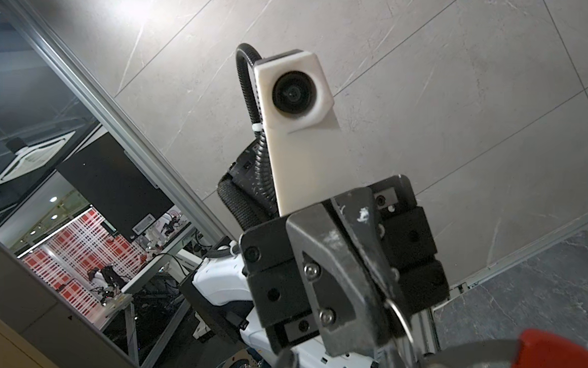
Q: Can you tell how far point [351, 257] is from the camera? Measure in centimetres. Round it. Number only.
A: 12
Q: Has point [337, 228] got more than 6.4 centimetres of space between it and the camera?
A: Yes
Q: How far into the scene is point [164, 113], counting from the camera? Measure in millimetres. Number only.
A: 709
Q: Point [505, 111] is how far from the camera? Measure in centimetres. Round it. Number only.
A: 57
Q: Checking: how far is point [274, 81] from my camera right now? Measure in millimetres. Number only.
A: 158
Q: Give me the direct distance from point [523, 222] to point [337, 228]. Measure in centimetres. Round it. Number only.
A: 68
